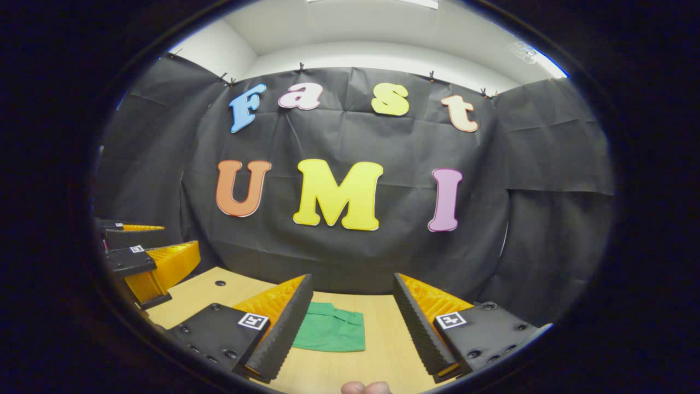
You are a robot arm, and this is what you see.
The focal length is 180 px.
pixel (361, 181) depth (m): 0.706
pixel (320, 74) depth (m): 0.793
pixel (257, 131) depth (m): 0.705
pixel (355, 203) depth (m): 0.695
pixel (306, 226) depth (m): 0.690
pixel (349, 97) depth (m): 0.788
